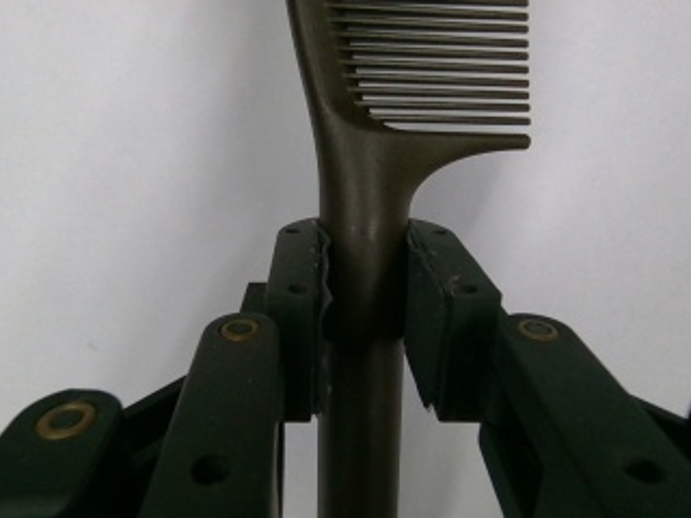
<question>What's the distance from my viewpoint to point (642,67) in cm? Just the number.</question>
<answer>15</answer>
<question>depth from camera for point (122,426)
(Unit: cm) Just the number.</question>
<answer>6</answer>
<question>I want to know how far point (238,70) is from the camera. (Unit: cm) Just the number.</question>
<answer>15</answer>
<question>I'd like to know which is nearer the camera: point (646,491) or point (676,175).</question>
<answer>point (646,491)</answer>
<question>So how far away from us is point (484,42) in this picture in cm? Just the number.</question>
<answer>9</answer>
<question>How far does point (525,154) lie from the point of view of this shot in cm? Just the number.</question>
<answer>15</answer>
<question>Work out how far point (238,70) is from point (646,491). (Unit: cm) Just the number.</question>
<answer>15</answer>
